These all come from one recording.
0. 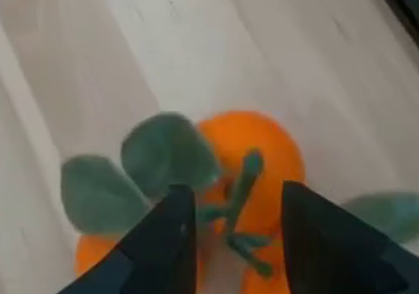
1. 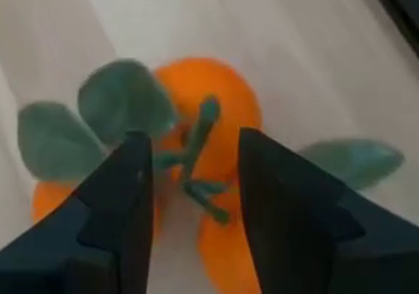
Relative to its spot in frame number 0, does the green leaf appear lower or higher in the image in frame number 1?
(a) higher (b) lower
(a) higher
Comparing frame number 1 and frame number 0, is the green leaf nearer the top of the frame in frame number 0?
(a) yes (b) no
(b) no
